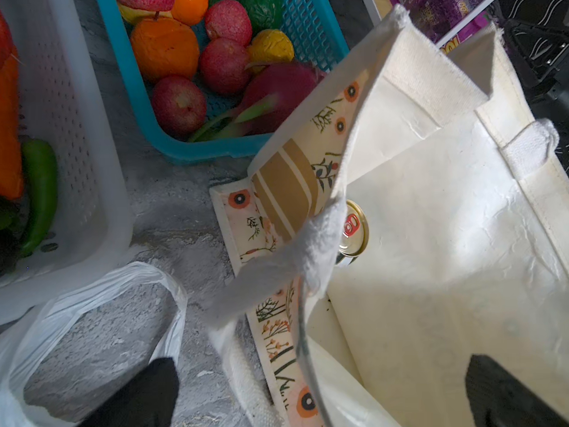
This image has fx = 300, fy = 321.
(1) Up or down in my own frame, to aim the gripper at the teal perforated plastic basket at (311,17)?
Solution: up
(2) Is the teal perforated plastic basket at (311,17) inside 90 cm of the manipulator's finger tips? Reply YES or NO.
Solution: YES
